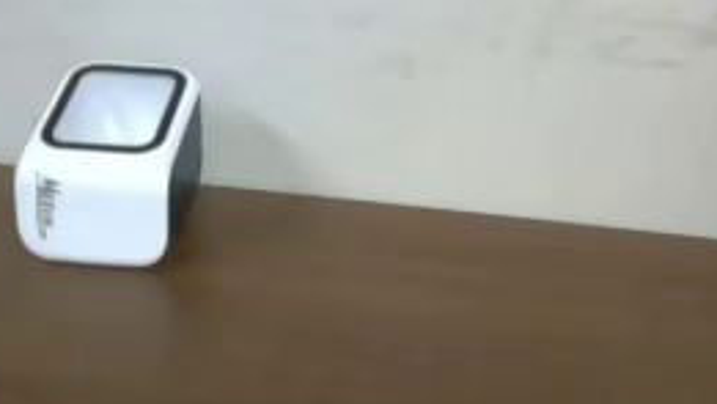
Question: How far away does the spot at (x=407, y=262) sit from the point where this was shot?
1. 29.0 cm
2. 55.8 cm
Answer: 2

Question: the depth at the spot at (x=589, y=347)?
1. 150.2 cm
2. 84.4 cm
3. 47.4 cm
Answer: 3

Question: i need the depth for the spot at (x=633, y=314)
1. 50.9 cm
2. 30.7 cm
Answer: 1

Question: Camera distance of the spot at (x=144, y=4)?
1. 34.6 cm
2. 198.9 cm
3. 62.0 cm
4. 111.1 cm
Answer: 3

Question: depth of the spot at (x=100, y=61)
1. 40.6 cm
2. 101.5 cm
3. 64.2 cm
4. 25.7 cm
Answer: 3

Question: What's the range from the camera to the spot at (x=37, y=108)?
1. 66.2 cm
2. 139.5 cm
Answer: 1

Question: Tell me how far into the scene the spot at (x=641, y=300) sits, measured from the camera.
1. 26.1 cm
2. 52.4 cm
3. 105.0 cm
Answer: 2

